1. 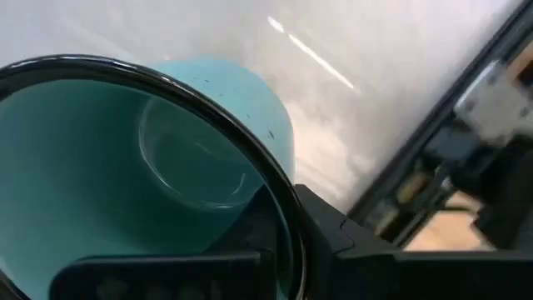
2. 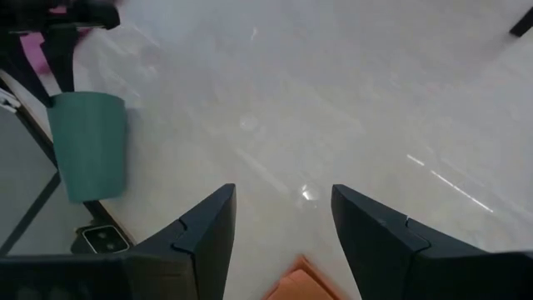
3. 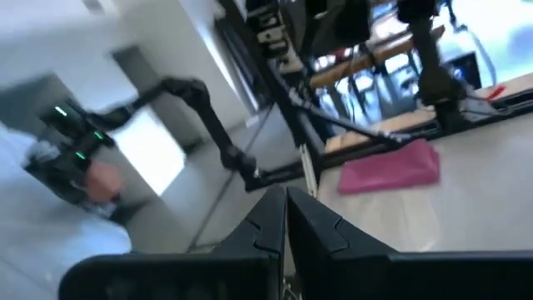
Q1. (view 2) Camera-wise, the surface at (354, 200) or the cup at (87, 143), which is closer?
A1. It looks like the surface at (354, 200) is nearer.

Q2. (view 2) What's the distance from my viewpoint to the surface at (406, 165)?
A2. It's roughly 0.277 meters from the lens.

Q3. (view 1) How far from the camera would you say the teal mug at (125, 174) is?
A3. It's 0.155 meters away.

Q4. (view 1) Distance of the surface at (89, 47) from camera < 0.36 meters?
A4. Yes

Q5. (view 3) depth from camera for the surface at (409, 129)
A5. Approximately 0.755 meters.

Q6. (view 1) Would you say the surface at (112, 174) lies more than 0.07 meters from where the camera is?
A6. Yes

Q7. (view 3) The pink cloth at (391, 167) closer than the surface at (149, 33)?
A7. Yes

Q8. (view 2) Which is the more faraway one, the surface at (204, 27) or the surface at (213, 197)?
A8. My answer is the surface at (204, 27).

